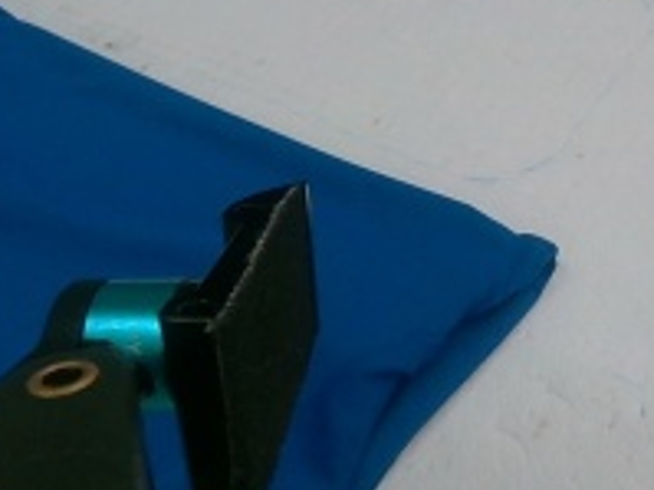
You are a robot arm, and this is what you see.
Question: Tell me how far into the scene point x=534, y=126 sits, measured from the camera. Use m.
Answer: 0.289

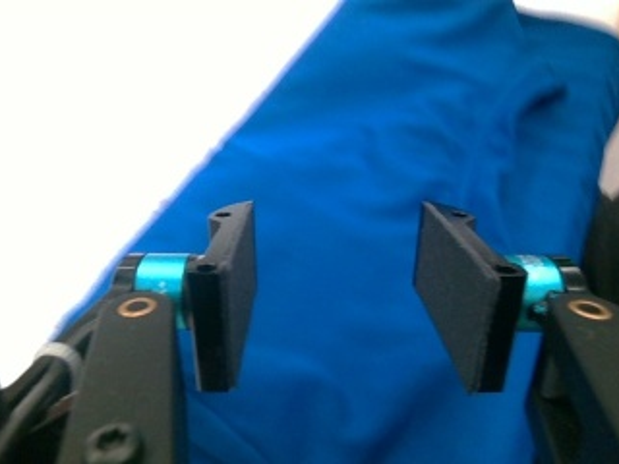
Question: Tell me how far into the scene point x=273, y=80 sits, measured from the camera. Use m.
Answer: 0.251

